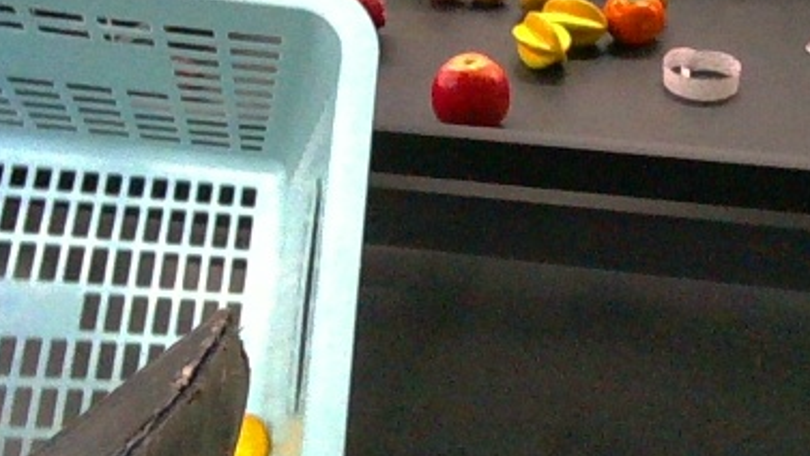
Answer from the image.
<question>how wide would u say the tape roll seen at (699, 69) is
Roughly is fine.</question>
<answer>10 centimetres</answer>
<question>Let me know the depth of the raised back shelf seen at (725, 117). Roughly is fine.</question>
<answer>105 centimetres</answer>
